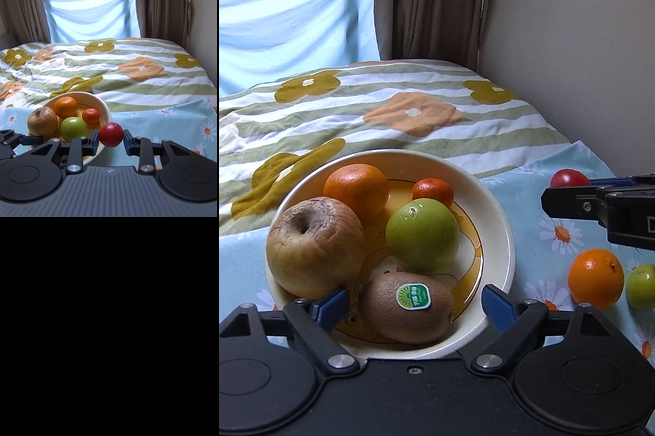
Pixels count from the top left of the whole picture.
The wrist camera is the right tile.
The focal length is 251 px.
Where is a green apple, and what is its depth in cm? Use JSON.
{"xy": [422, 235], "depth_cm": 17.2}
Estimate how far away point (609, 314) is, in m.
0.19
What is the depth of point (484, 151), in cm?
60.0
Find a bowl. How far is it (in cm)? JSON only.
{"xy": [502, 231], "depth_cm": 20.2}
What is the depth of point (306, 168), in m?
0.51
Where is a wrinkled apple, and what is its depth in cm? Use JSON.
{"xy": [315, 246], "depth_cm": 14.2}
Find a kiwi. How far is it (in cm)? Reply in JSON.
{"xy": [408, 308], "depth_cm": 14.9}
